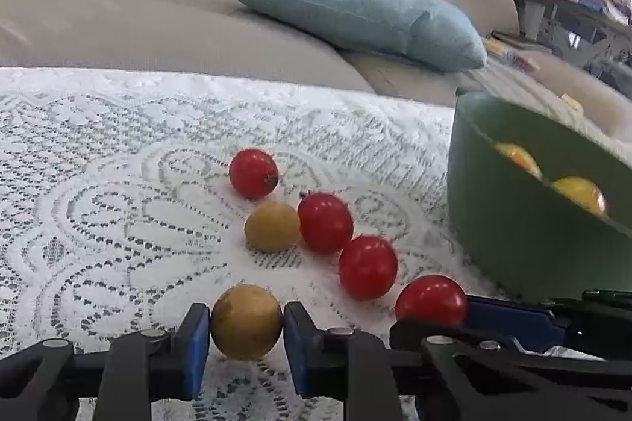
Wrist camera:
Should the robot plan a narrower path for the blue cushion at [370, 12] than for the tomato at [367, 262]?
A. no B. yes
-> A
If a tape measure were stretched from the tomato at [367, 262] to the small tan round fruit at [247, 314], which way would it unroll in the image, left or right?
A. left B. right
-> A
